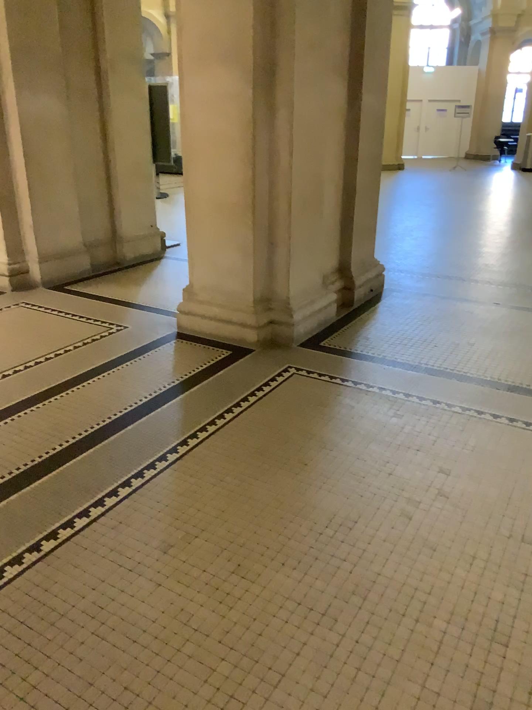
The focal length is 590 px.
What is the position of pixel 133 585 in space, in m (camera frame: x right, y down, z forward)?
(-0.45, 0.81, 2.00)

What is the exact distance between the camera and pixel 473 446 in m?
2.85

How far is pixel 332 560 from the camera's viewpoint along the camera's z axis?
2125 millimetres

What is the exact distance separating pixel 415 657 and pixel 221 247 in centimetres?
293

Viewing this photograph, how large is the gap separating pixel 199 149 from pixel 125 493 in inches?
95.0

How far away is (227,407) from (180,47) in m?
2.35

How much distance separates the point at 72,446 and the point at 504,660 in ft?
6.61

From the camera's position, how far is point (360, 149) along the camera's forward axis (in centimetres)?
452

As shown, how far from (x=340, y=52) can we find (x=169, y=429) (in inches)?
111

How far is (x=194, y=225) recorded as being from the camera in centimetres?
418

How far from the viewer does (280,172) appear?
3.88 metres

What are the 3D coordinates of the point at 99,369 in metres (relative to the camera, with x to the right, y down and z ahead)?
(-1.04, 0.14, 3.69)

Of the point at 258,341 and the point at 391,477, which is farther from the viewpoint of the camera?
the point at 258,341

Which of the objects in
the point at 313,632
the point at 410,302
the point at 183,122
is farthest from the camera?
the point at 410,302

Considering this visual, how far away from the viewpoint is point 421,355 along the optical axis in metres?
3.94

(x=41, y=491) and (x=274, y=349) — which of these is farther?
(x=274, y=349)

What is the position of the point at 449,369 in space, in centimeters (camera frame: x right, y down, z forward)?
(117, 14, 373)

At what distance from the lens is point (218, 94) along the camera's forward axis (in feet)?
12.2

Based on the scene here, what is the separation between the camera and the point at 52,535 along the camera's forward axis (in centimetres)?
224

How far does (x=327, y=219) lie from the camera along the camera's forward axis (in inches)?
171

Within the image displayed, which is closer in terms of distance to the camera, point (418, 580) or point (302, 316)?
point (418, 580)

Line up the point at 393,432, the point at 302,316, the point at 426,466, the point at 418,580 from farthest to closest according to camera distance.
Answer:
the point at 302,316
the point at 393,432
the point at 426,466
the point at 418,580

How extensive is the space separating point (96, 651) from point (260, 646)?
0.49 metres
